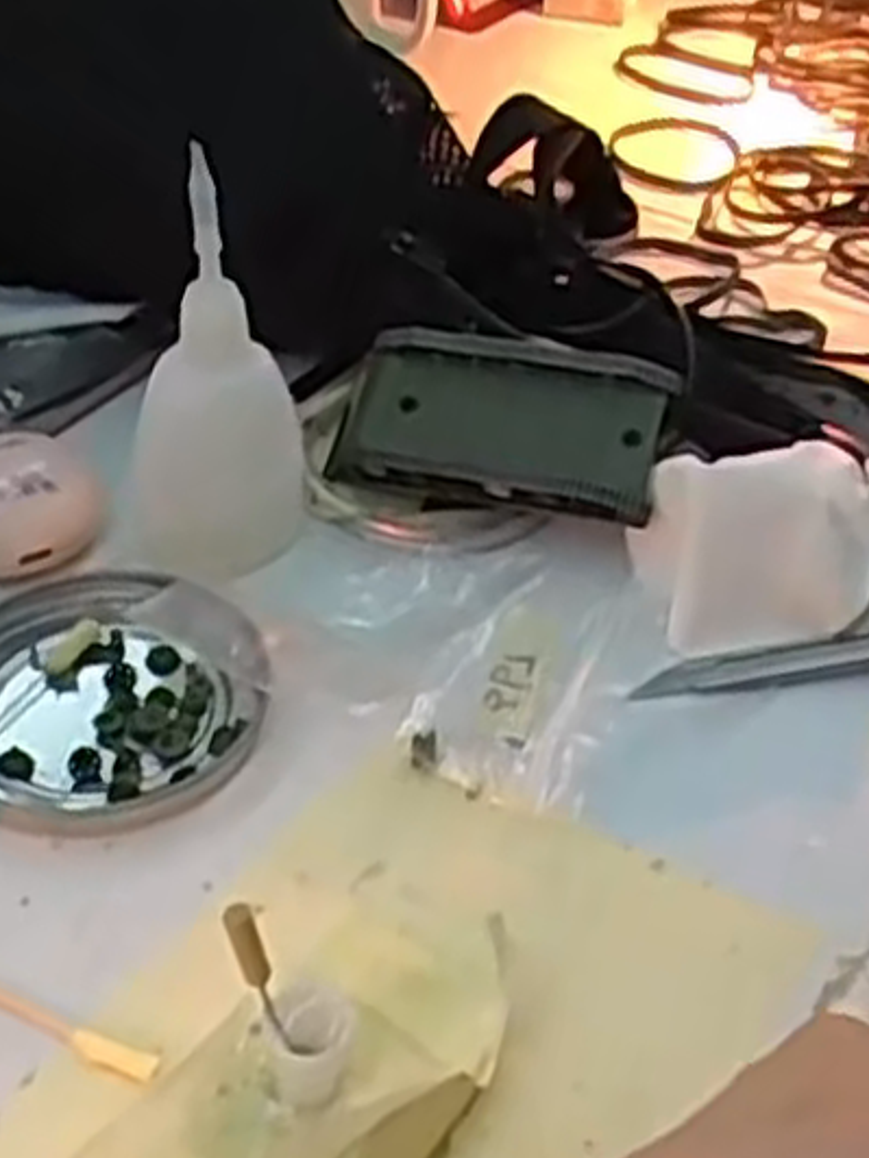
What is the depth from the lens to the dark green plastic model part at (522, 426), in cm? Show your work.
Opposite edges: (346, 403), (661, 442)
Actual span across the line of sight ≈ 8.9 cm
Apparent span = √((661 - 346)² + (442 - 403)²) = 317 px
Focal length ≈ 1550 px
Depth = focal length × actual span / apparent span = 1550 × 8.9 / 317 = 43.5 cm
